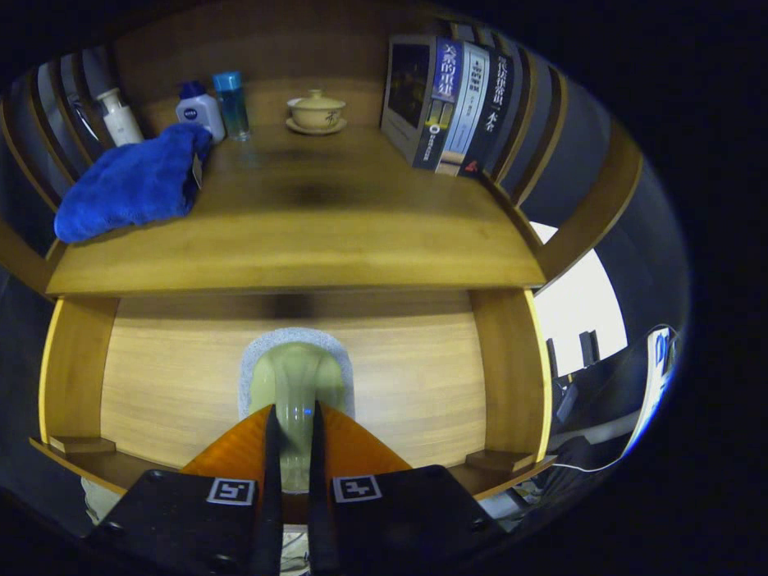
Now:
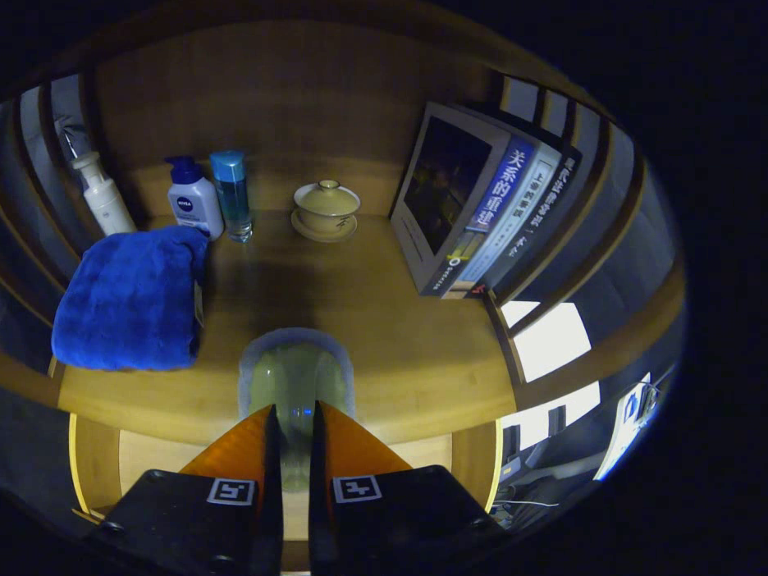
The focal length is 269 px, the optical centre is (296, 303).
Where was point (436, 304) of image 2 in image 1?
[432, 176]
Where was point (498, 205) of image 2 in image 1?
[452, 80]
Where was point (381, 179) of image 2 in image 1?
[365, 93]
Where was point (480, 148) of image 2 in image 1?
[424, 50]
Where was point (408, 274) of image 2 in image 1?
[400, 156]
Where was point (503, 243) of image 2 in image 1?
[474, 114]
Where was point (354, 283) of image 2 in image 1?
[346, 160]
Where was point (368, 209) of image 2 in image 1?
[358, 119]
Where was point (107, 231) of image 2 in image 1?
[119, 143]
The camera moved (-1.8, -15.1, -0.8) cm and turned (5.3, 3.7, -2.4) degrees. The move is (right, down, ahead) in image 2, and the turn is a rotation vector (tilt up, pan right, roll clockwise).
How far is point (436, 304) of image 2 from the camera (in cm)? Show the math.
Match in image 1: (432, 176)
Lens distortion: too large to triangulate
Estimated depth ≈ 30.8 cm
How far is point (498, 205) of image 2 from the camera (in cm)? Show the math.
Match in image 1: (452, 80)
Lens distortion: too large to triangulate
Estimated depth ≈ 17.6 cm
